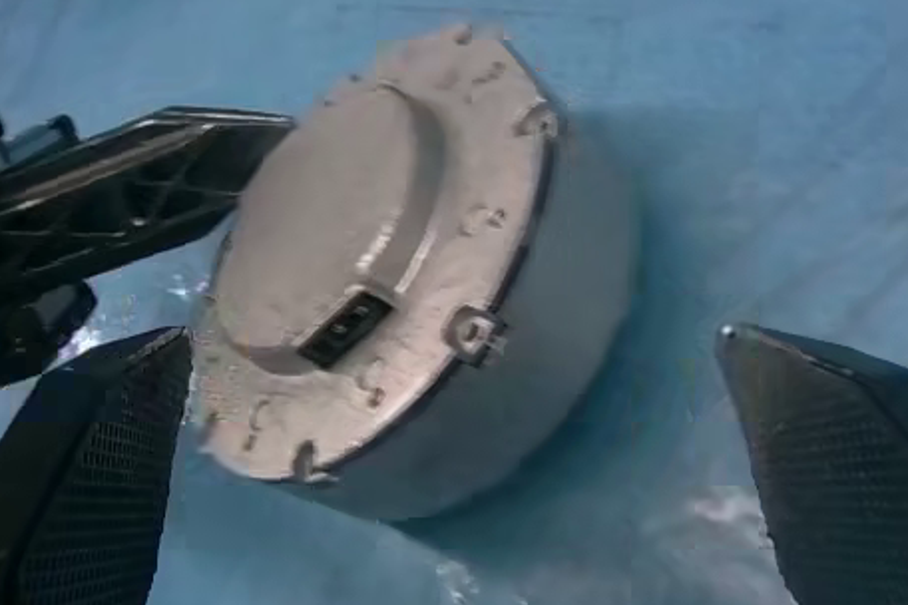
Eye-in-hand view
- What's the span of the lid at (x=359, y=265) along its longest direction, in cm? Tell me briefly.
- around 9.7 centimeters
- Depth to the lid at (x=359, y=265), please. Answer in cm. Answer in a sentence.
- That's 13.3 centimeters.
